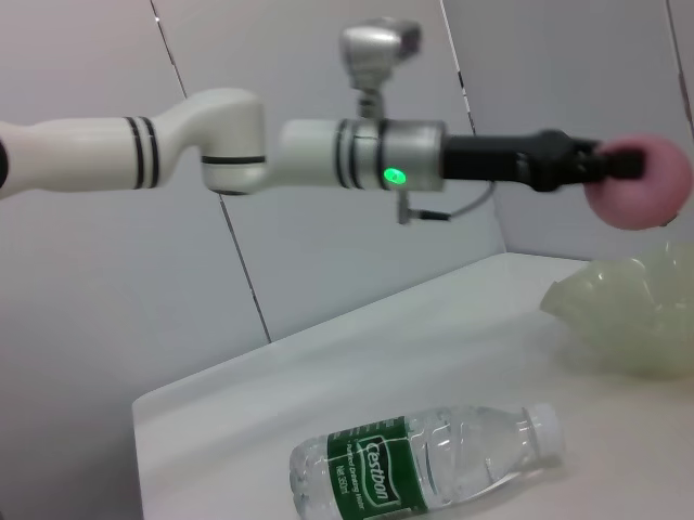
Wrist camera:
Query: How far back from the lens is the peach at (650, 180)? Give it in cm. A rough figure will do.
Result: 49 cm, roughly.
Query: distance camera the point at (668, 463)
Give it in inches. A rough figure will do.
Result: Roughly 16 in.
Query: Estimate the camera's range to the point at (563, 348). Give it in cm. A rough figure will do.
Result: About 62 cm from the camera.
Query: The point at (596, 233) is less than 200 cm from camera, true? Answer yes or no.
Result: yes
